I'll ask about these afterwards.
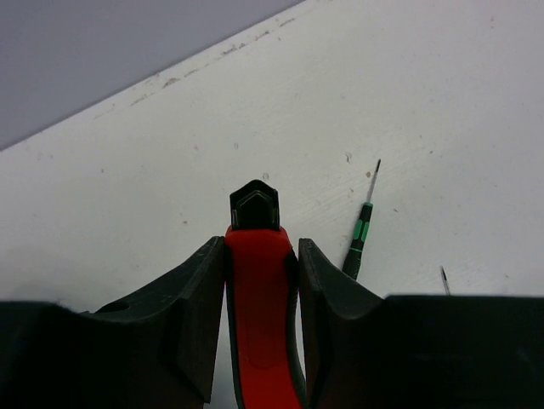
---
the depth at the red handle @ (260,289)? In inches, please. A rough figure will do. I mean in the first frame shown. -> 5 in
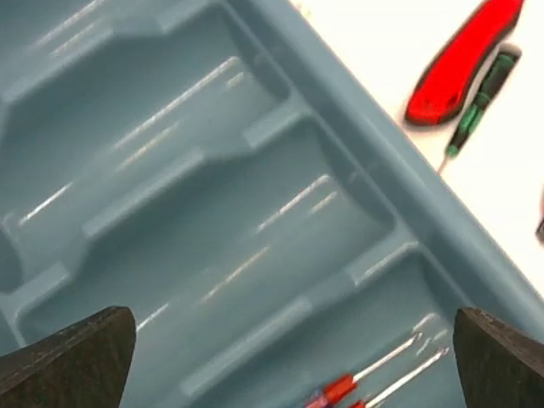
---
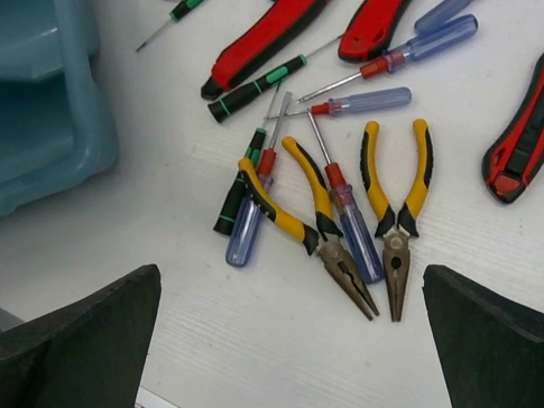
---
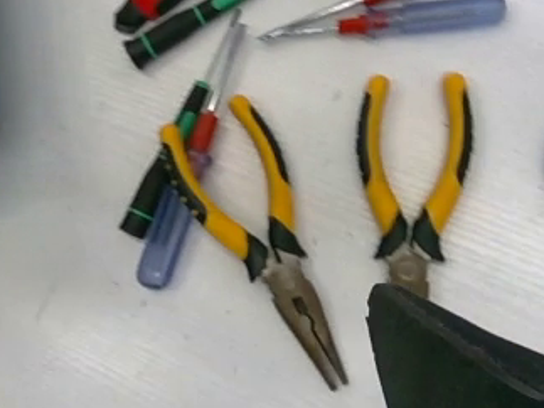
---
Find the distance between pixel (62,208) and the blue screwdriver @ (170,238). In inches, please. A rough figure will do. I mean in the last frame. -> 3 in
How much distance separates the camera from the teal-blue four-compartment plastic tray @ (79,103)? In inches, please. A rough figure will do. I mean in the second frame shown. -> 16 in
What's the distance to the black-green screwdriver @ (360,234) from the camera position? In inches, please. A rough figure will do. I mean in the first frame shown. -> 13 in
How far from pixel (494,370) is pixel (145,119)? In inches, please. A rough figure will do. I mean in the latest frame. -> 13 in
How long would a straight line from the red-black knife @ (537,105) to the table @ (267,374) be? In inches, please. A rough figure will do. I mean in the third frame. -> 12 in
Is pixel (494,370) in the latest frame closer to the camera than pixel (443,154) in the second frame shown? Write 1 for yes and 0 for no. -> 1
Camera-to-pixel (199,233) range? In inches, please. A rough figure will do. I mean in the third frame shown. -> 16 in
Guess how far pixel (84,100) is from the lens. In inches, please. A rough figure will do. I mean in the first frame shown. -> 14 in
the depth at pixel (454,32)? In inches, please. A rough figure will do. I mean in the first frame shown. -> 14 in
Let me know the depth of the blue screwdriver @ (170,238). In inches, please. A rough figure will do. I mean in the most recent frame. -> 15 in
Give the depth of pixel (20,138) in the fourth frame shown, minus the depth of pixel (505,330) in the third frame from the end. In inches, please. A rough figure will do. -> 12 in
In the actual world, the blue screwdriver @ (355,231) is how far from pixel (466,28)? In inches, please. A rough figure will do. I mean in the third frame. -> 8 in
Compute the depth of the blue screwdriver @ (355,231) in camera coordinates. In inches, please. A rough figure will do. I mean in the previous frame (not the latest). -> 14 in
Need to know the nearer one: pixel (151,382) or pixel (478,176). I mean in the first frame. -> pixel (151,382)
